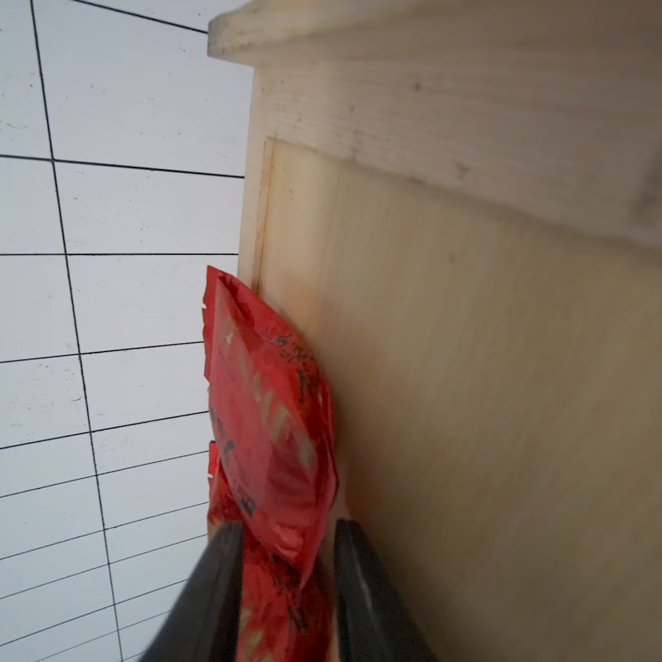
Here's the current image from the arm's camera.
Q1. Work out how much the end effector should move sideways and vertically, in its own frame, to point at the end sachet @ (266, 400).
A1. left by 0.6 cm and up by 3.0 cm

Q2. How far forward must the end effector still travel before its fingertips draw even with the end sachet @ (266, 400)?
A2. approximately 1.5 cm

